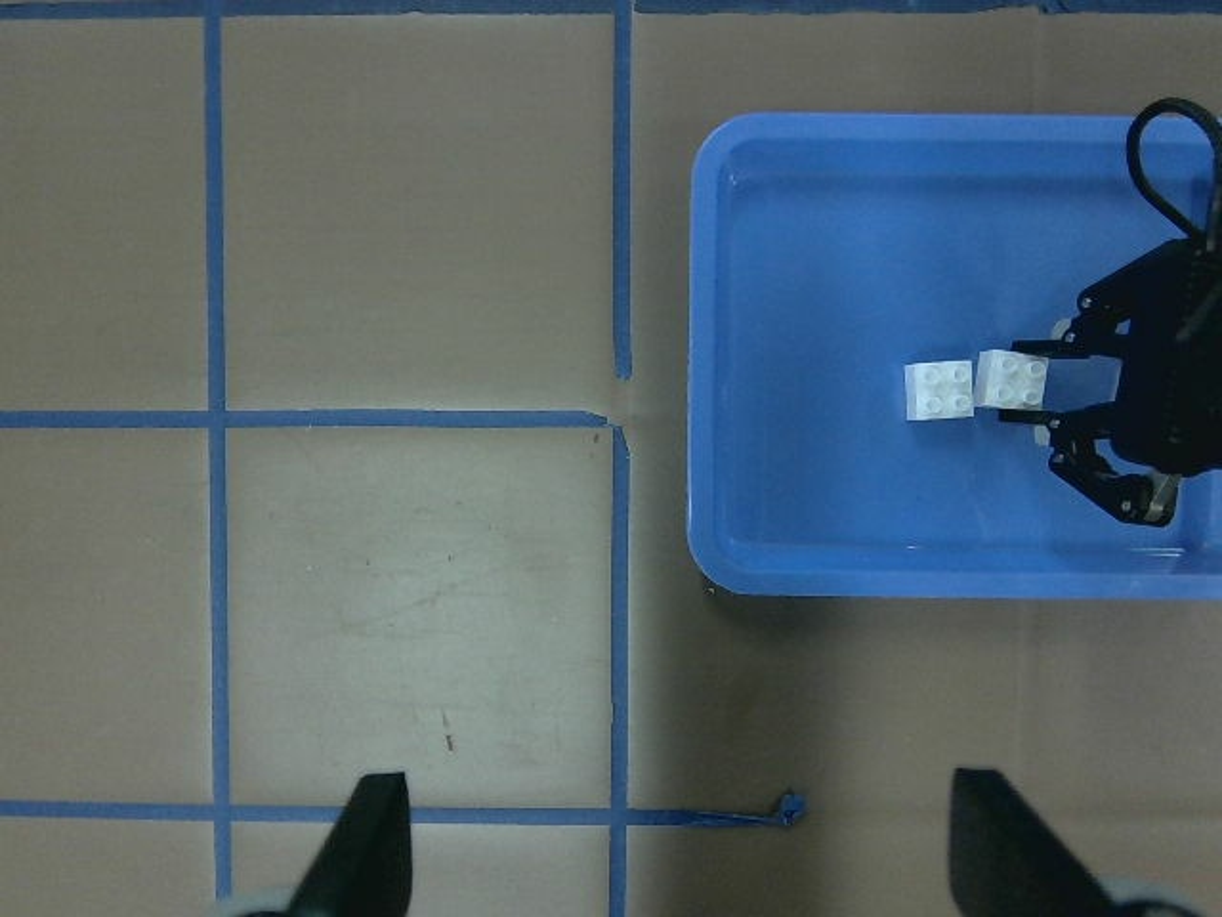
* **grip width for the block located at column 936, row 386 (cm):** 4
